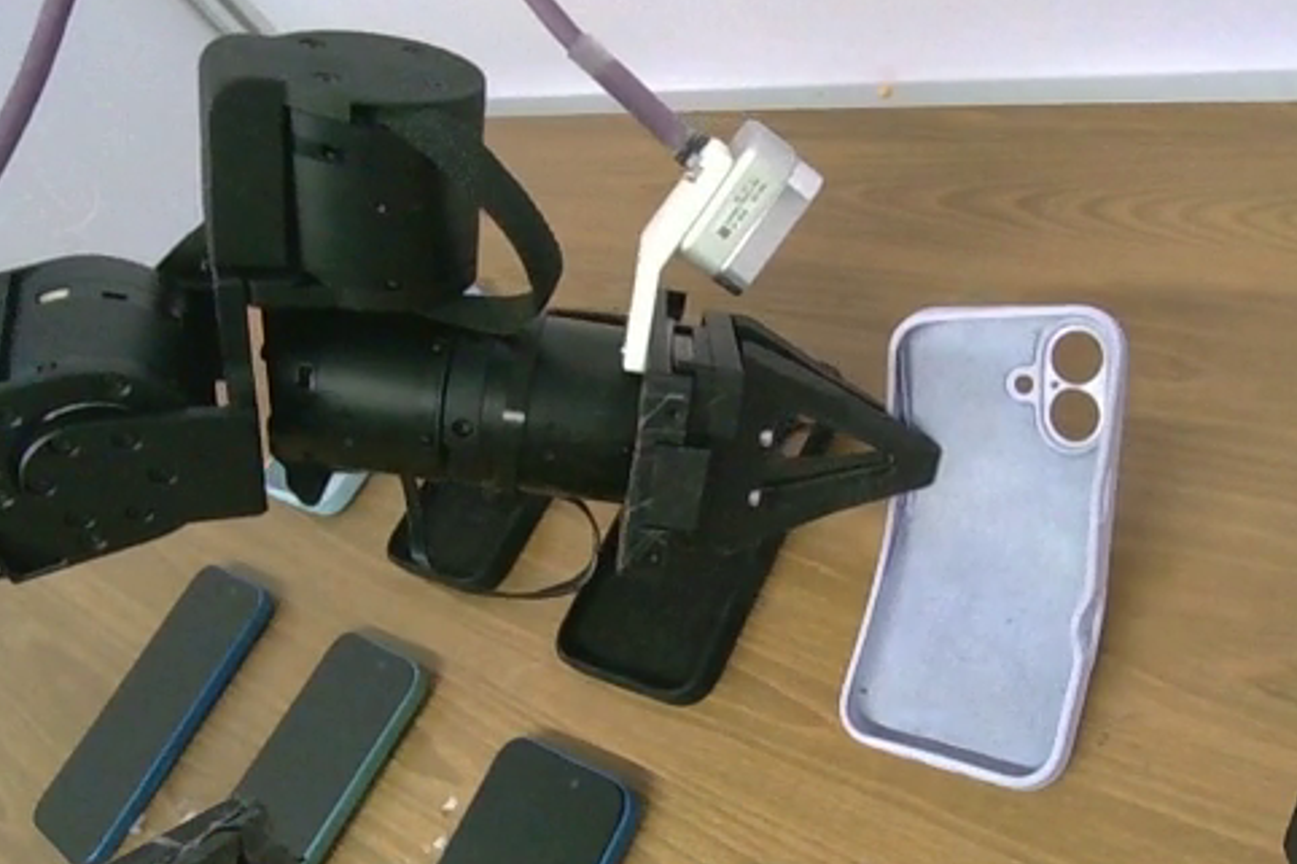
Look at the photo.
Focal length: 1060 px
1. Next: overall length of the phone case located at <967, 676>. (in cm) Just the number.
14.1
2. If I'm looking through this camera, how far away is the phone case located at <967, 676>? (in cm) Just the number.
33.6
